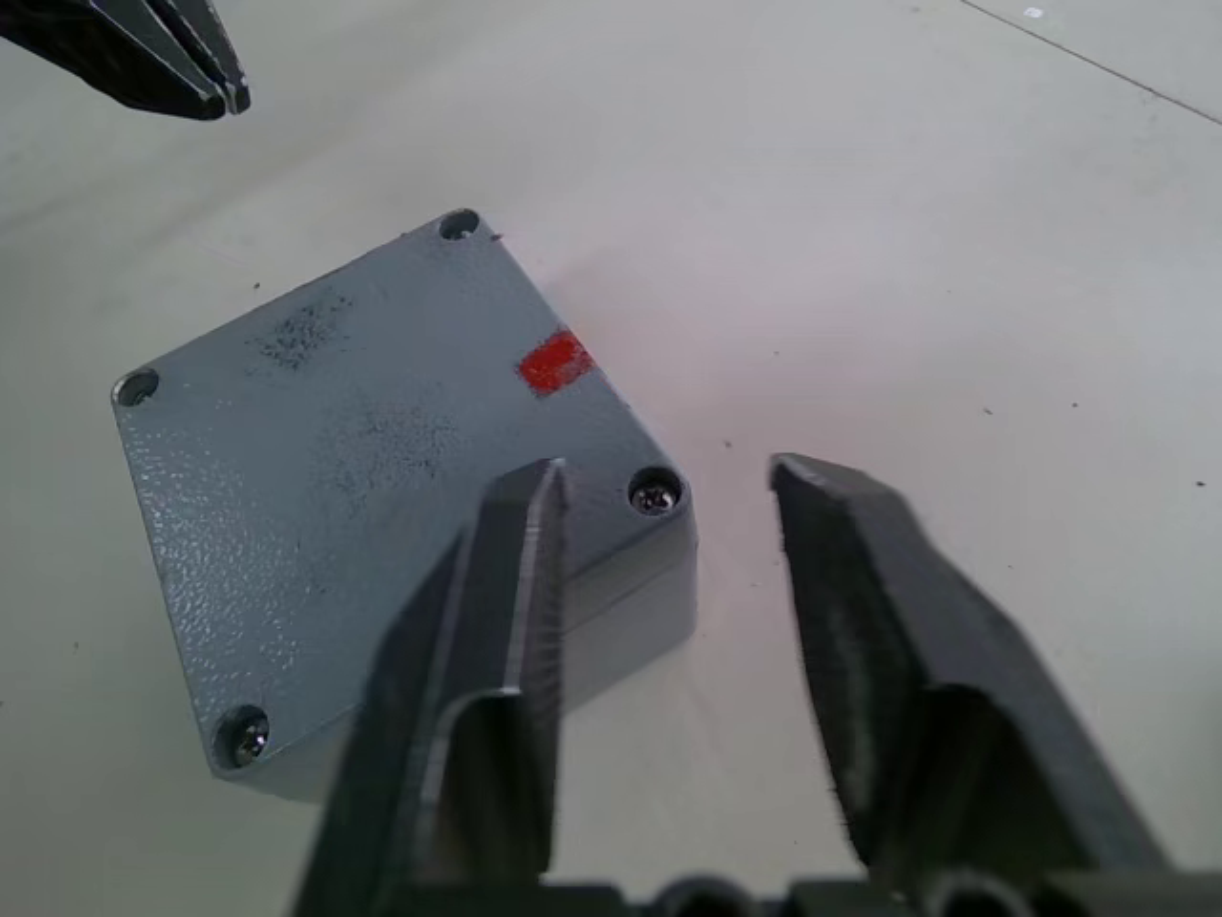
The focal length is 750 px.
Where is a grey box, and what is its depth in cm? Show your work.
Pixel: (312, 447)
Opposite edges: (153, 553), (639, 424)
Size in pixels = √((639 − 153)² + (553 − 424)²) = 503 px
Physical size ≈ 7.7 cm
Depth = focal length × physical size / size in pixels = 750 × 7.7 / 503 = 11.5 cm
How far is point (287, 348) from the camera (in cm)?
13.2
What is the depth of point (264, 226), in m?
0.228
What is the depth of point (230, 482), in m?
0.118
